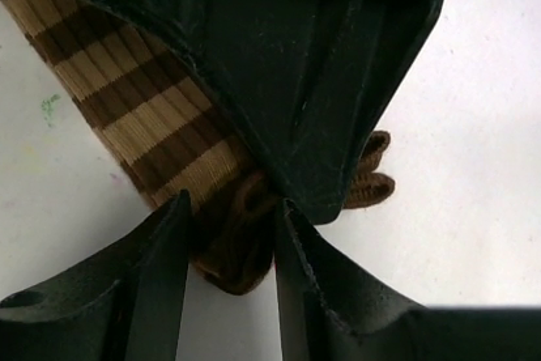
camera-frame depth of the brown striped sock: 0.161 metres
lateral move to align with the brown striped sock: 0.019 metres left
